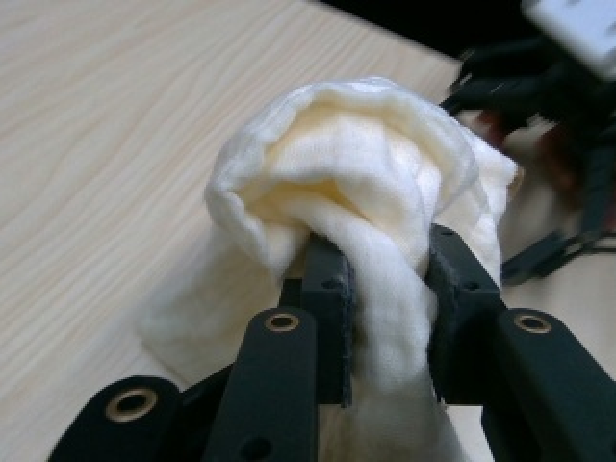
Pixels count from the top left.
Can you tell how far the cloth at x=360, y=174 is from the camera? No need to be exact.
88 millimetres

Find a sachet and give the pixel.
This image doesn't seem to have a sachet in it.

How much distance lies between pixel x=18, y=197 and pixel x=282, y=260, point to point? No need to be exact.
187 millimetres

